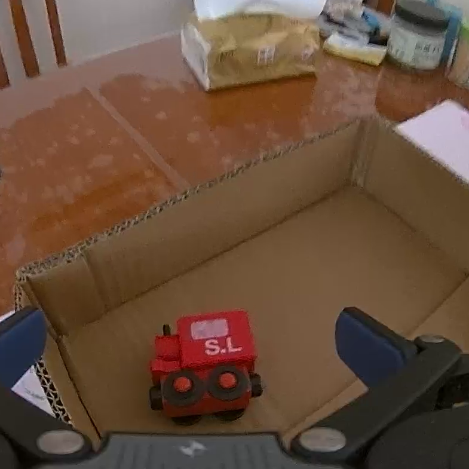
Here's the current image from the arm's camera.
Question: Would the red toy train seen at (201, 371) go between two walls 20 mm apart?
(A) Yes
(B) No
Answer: B

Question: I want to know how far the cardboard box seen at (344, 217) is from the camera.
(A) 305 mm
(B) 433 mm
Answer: A

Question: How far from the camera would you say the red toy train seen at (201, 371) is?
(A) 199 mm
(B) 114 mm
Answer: A

